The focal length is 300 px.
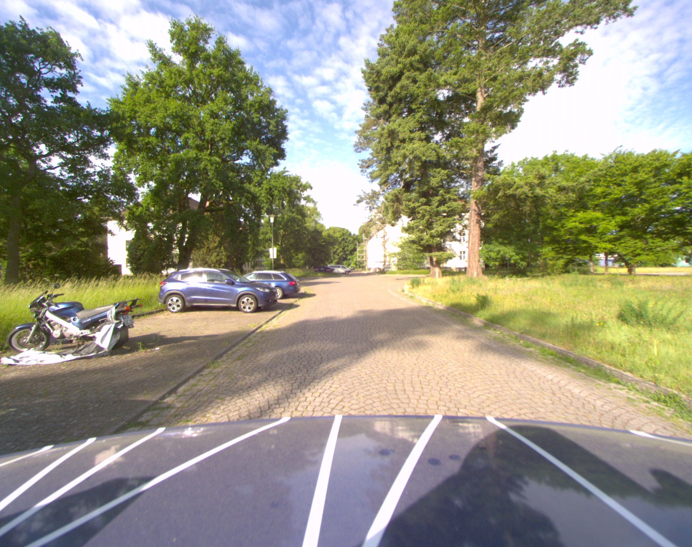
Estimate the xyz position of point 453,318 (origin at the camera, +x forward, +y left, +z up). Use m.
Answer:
(9.91, -3.54, -1.48)

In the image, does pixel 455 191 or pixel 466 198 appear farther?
pixel 466 198

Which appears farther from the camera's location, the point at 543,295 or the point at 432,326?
the point at 543,295

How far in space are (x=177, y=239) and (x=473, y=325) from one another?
26.5 m

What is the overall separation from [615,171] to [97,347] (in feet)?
113

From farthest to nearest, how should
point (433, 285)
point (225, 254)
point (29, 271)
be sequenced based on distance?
1. point (225, 254)
2. point (29, 271)
3. point (433, 285)

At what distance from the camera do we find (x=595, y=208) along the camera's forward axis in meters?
26.7

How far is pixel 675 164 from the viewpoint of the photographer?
2375cm

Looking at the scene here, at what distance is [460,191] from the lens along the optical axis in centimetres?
2516

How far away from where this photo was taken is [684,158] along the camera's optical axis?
22.0 meters

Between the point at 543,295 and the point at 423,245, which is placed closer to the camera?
the point at 543,295

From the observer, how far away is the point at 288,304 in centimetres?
1408

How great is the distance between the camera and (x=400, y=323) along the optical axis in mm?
8721

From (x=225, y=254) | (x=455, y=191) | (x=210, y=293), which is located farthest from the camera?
(x=225, y=254)

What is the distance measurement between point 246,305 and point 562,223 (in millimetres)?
29060

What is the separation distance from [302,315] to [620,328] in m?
8.44

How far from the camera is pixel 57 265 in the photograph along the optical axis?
26174 millimetres

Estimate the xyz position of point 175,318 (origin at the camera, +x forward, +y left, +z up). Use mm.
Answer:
(10045, 5869, -1552)

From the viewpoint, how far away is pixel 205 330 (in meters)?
8.17

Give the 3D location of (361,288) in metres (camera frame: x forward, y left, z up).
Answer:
(21.62, -1.08, -1.08)

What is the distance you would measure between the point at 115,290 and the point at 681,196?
119ft

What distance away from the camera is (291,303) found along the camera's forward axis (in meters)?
14.0

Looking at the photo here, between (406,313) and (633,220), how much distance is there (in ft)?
83.7
